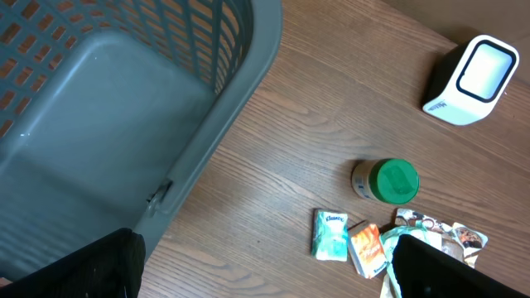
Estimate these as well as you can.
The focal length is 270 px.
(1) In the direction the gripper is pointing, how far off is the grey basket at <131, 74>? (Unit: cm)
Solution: 33.7 centimeters
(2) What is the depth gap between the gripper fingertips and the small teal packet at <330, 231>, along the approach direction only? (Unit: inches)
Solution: 9.7 inches
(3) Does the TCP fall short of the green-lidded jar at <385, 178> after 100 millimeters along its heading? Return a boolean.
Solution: true
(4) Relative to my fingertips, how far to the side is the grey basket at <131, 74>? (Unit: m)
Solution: 0.201 meters left
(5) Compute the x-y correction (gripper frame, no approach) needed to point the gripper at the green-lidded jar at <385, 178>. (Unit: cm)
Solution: 16.8 centimeters right / 13.0 centimeters down
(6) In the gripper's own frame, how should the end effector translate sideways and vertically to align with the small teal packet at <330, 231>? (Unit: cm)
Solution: 9.9 centimeters right / 22.4 centimeters down
